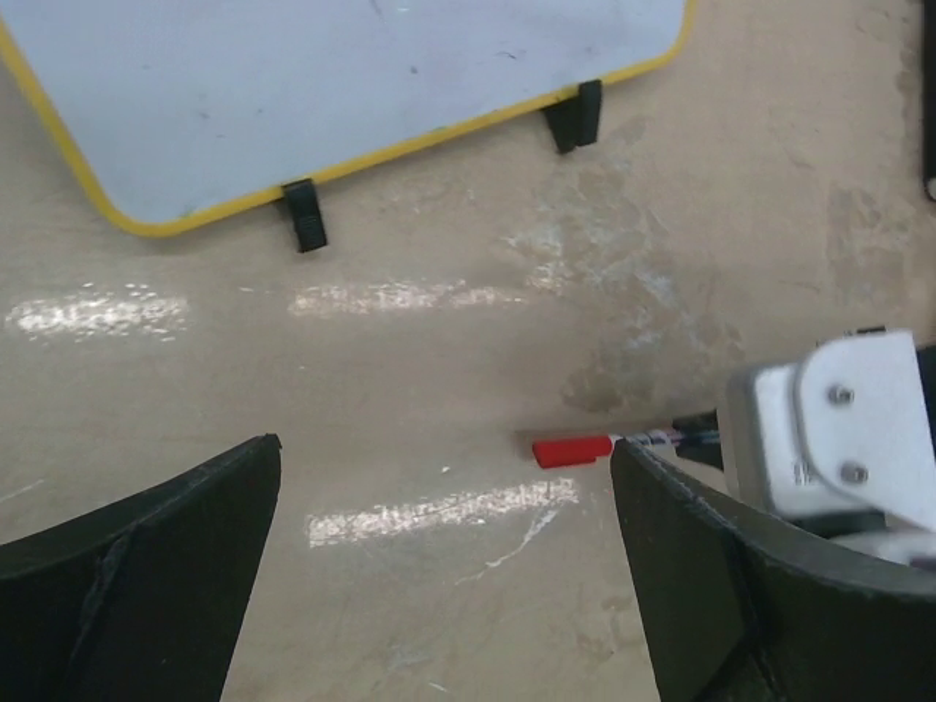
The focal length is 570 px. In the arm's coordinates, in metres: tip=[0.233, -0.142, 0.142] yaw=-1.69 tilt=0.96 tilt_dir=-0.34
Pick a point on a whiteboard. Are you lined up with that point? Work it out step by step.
Whiteboard: pixel (193, 106)
Spot straight below the gripper: (374, 429)
Gap right in the picture ≈ -0.077 m
Gap up in the picture ≈ 0.121 m
Picture right, in the arm's axes = (cos(yaw), sin(yaw)) = (cos(-1.69), sin(-1.69)) = (-0.119, -0.993)
Picture up, in the arm's axes = (-sin(yaw), cos(yaw)) = (0.993, -0.119)
Move = gap right · picture right + gap up · picture up = -0.077 · (-0.119, -0.993) + 0.121 · (0.993, -0.119) = (0.129, 0.062) m
Target = tip + move = (0.233, -0.142) + (0.129, 0.062) = (0.362, -0.080) m
Distance to move = √(0.129² + 0.062²) = 0.143 m
Lined up (within 0.02 m)? 0.143 ≥ 0.02, so no
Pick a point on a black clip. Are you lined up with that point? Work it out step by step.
Black clip: pixel (574, 117)
Spot straight below the gripper: (374, 429)
Gap right in the picture ≈ 0.093 m
Gap up in the picture ≈ 0.157 m
Picture right, in the arm's axes = (cos(yaw), sin(yaw)) = (cos(-1.69), sin(-1.69)) = (-0.119, -0.993)
Picture up, in the arm's axes = (-sin(yaw), cos(yaw)) = (0.993, -0.119)
Move = gap right · picture right + gap up · picture up = 0.093 · (-0.119, -0.993) + 0.157 · (0.993, -0.119) = (0.145, -0.111) m
Target = tip + move = (0.233, -0.142) + (0.145, -0.111) = (0.378, -0.253) m
Distance to move = √(0.145² + (-0.111)²) = 0.183 m
Lined up (within 0.02 m)? 0.183 ≥ 0.02, so no
